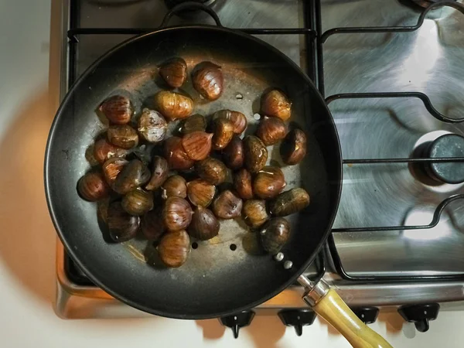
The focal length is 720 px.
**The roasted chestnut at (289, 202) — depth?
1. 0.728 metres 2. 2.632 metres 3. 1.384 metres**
1

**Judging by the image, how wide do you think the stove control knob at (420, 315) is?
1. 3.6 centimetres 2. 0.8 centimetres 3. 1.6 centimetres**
1

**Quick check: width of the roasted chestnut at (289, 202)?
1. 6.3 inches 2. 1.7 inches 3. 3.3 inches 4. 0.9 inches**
4

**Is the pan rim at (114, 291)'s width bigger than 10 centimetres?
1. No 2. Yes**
2

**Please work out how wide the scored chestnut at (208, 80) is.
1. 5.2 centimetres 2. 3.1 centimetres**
2

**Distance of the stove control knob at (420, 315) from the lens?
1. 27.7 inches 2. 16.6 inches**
1

